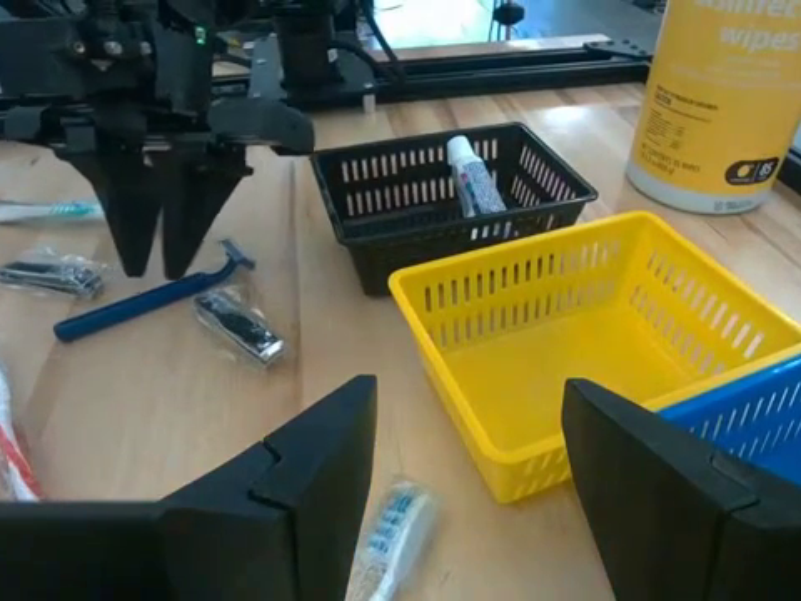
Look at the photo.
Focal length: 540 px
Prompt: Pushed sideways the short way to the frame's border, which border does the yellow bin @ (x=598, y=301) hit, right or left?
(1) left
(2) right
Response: 2

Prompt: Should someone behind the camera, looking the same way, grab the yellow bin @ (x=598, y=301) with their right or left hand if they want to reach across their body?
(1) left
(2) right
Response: 1

